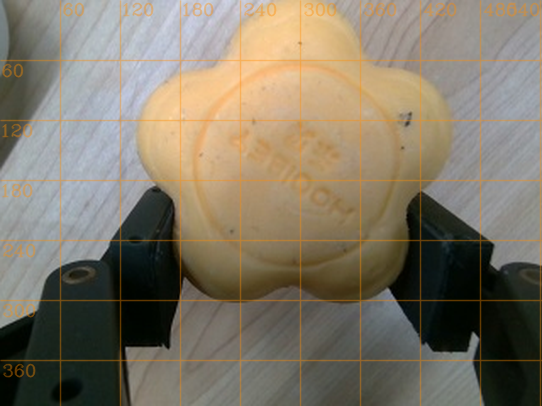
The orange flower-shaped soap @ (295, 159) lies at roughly 6.3 cm from the camera.
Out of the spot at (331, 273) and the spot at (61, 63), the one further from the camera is the spot at (61, 63).
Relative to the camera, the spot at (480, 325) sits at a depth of 7.5 cm.
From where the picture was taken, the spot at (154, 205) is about 8.1 cm away.
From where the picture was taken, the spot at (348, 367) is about 13.4 cm away.
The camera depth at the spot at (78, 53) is 10.6 cm.
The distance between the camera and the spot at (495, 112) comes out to 11.7 cm.
